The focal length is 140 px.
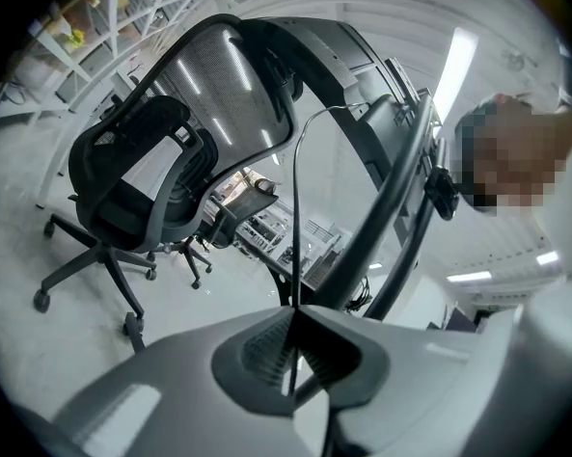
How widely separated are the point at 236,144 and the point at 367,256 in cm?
50.3

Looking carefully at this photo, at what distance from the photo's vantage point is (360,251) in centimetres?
19.9

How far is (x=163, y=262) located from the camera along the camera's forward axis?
90.5 cm

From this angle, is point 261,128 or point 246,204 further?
point 246,204

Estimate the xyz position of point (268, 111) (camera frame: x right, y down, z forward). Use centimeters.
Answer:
(-6.0, -39.2, 41.2)

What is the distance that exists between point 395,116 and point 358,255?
484 millimetres

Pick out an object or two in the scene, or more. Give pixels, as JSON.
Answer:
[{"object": "black mesh-backed office chair", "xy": [173, 142]}, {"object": "thin black cable", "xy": [295, 204]}]

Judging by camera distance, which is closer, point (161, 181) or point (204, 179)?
point (161, 181)

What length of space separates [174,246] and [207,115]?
106.3cm

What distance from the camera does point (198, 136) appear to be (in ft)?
0.99

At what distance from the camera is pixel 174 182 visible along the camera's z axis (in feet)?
1.11

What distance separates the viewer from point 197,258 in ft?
3.96

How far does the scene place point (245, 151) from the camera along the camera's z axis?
47.5cm

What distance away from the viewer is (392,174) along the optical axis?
23.4cm

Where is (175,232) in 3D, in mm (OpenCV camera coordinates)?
(-353, 11, 402)

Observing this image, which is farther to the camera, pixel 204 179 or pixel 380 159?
pixel 204 179

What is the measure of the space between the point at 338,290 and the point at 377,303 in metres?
0.20

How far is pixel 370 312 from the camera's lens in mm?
282
